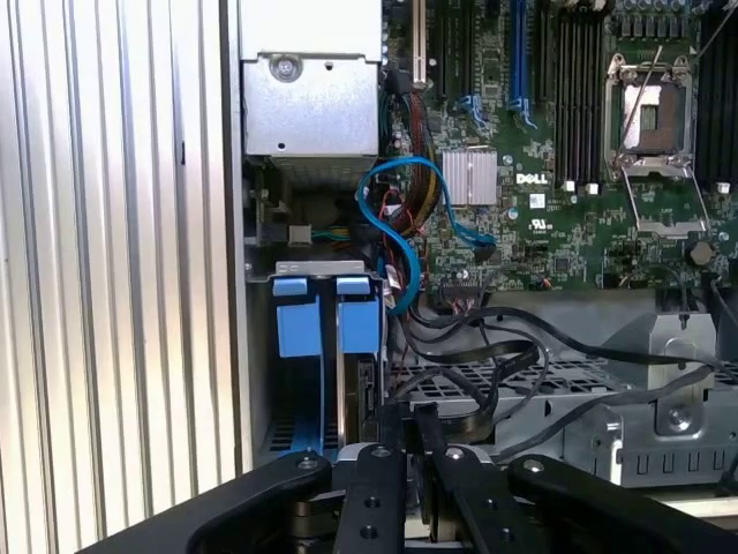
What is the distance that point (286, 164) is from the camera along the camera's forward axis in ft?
0.772

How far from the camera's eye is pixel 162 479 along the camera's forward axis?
14.69 inches

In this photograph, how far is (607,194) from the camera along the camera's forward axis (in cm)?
36.2

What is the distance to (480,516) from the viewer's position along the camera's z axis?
82mm

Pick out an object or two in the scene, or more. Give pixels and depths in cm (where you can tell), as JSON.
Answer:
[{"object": "blue data cable", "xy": [409, 255]}, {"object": "blue carrier", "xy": [310, 330], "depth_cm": 23.0}]

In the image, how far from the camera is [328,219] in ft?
1.171

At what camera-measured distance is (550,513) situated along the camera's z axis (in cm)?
9.4

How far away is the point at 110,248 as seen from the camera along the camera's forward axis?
357 mm

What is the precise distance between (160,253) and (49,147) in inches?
4.52

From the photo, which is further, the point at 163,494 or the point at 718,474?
the point at 163,494

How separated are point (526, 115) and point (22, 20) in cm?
38.9

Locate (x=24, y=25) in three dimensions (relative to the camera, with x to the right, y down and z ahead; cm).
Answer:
(-25.8, -19.3, 34.0)

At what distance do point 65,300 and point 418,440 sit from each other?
33.8cm

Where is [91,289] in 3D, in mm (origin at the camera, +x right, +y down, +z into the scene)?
(-218, 5, 357)

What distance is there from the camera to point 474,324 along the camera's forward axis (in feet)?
1.237

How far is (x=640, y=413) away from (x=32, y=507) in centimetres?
46.9

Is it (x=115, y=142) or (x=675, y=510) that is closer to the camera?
(x=675, y=510)
